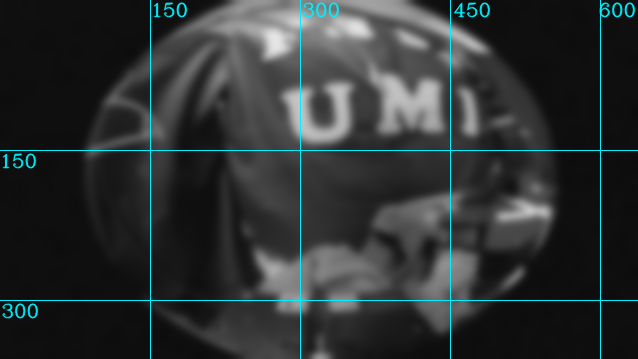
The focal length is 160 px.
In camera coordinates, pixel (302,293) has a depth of 2.9 in.
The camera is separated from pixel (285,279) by 3.5 in.
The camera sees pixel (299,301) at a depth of 2.3 in.
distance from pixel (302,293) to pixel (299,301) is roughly 0.7 in
